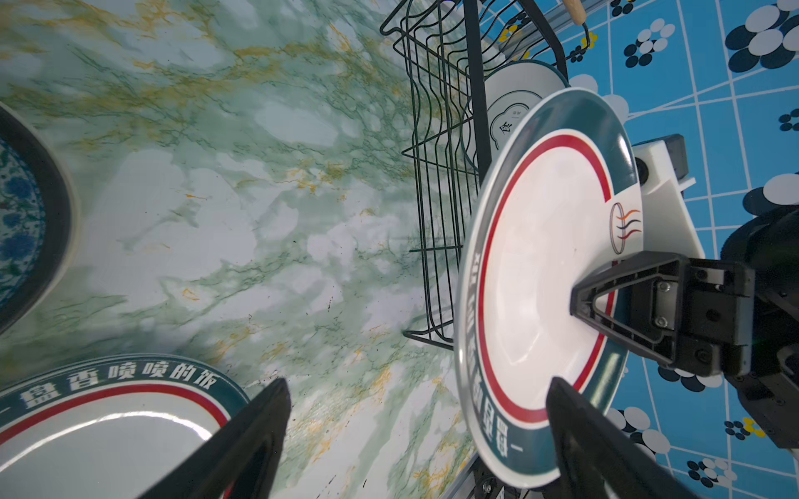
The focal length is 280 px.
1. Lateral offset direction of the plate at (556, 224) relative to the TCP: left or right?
Right
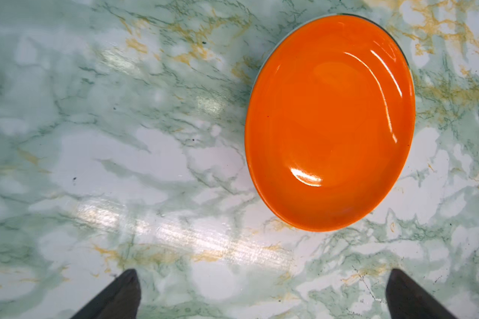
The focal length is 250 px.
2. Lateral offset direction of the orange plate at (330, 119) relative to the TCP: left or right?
Right
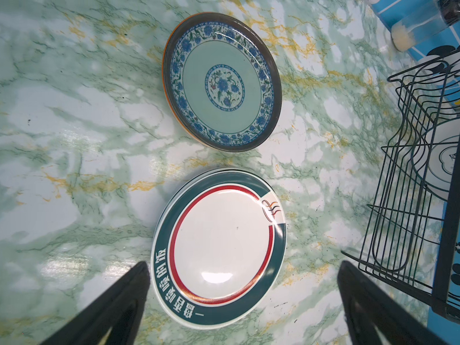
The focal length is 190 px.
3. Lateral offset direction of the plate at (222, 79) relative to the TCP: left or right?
Left
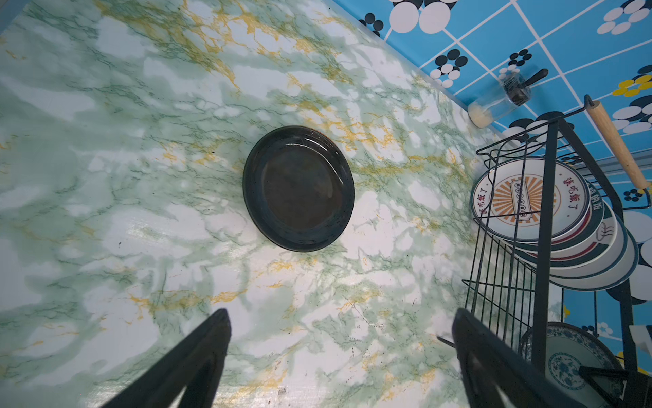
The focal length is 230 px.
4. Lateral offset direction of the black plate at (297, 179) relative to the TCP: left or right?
Left
